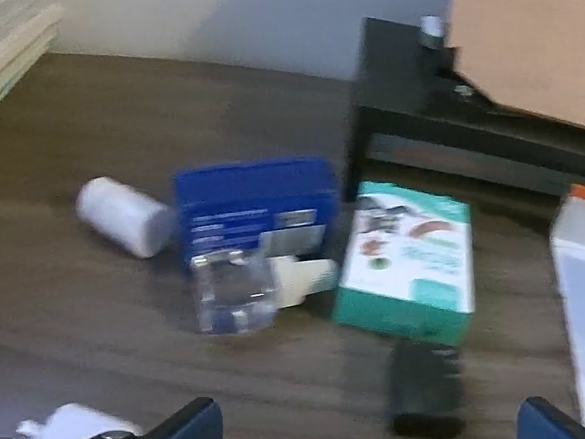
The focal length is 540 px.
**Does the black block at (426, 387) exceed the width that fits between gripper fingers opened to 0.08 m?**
no

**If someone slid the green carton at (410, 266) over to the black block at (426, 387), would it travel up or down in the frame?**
down

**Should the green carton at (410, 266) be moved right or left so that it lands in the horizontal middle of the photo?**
left

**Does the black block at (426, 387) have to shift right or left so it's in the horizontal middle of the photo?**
left

